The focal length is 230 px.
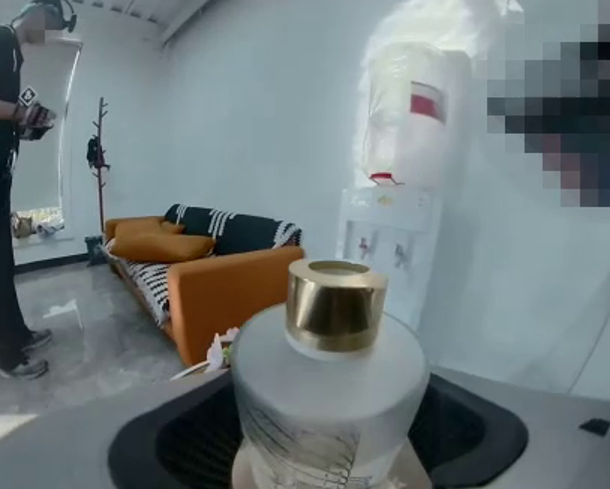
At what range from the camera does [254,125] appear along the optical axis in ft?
4.463

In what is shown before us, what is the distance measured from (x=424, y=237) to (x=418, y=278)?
0.395 ft

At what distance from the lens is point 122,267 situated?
1254 mm

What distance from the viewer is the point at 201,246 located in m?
1.341

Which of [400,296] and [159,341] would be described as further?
[159,341]

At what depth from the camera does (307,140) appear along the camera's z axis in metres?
1.132

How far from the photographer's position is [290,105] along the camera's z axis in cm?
118.1

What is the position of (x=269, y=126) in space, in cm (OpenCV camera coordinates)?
(-22.3, -71.0, 128.7)

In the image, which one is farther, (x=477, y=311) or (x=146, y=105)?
(x=146, y=105)

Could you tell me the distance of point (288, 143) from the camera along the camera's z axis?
3.972 ft

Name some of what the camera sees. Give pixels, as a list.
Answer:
- gold cap [334,305]
- bottle [328,402]

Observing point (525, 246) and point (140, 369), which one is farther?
point (140, 369)

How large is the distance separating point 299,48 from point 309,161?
718mm

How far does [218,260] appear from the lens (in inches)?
33.03

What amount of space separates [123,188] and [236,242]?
197.7 centimetres

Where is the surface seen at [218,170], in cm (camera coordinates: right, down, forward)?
(-65.5, -56.0, 162.7)

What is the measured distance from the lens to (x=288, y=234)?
1.201 meters

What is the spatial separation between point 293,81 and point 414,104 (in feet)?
2.883
